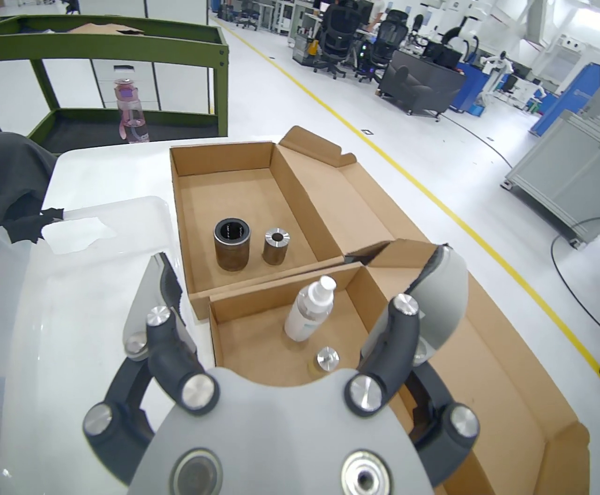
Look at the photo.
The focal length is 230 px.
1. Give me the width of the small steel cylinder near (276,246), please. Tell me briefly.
Approximately 3.7 cm.
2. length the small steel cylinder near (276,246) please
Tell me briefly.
around 6.1 cm
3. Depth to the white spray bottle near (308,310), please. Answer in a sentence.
It's about 24.2 cm away.
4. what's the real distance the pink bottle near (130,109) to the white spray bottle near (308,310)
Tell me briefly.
Around 91.2 cm.
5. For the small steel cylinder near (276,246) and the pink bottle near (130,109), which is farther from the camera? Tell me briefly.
Farther: the pink bottle
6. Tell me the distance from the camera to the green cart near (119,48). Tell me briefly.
Estimated at 49.7 cm.
